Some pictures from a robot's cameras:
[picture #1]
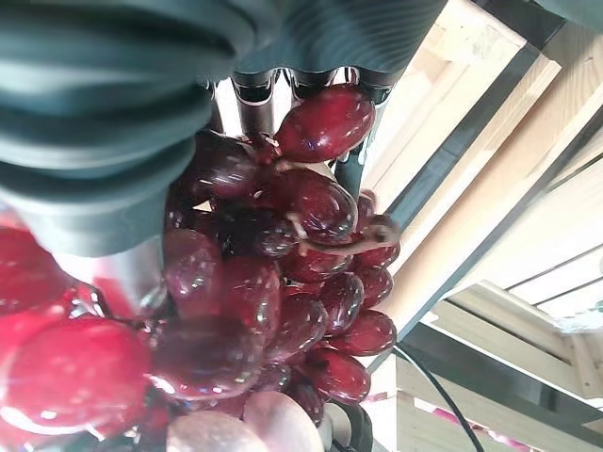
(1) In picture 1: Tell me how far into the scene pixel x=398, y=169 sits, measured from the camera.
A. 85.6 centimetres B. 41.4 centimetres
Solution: B. 41.4 centimetres
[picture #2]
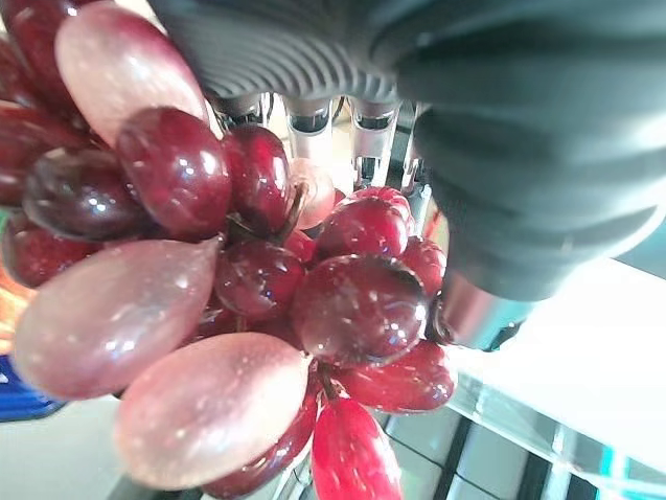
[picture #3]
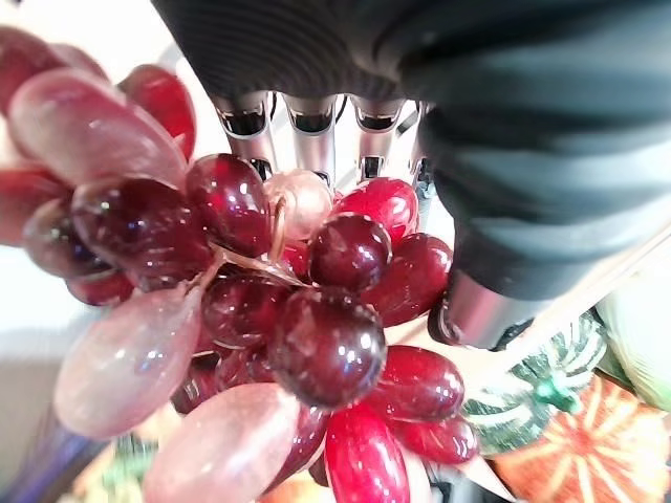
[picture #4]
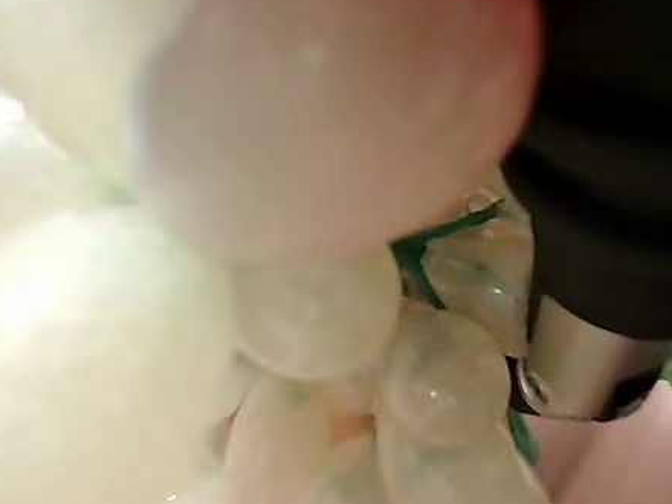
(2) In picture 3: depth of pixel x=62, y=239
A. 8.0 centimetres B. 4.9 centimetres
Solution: A. 8.0 centimetres
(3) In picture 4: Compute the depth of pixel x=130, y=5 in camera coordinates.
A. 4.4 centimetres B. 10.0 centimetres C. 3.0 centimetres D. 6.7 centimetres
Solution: D. 6.7 centimetres
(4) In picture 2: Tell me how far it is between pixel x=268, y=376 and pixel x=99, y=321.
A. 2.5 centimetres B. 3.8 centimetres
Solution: B. 3.8 centimetres
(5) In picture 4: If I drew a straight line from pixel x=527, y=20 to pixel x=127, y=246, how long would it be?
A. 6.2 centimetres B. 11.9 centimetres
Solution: A. 6.2 centimetres
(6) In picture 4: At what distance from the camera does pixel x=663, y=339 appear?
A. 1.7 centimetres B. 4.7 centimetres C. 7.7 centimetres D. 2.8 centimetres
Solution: C. 7.7 centimetres
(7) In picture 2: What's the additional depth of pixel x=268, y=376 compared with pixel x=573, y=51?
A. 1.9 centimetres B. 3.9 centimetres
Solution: B. 3.9 centimetres
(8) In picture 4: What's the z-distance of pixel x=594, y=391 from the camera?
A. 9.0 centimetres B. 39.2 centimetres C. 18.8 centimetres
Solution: A. 9.0 centimetres
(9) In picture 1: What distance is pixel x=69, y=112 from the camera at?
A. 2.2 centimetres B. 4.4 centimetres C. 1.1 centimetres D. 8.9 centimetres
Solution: B. 4.4 centimetres
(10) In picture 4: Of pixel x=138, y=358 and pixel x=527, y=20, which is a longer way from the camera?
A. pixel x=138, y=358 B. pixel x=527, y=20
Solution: A. pixel x=138, y=358
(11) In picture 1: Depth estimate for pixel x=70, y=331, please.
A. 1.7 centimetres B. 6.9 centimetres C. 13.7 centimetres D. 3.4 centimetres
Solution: B. 6.9 centimetres
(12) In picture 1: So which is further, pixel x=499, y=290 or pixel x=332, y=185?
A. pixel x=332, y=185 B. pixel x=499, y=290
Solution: B. pixel x=499, y=290
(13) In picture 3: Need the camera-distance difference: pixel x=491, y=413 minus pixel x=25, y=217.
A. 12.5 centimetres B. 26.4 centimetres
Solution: B. 26.4 centimetres
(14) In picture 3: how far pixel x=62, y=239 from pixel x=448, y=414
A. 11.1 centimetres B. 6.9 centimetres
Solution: A. 11.1 centimetres
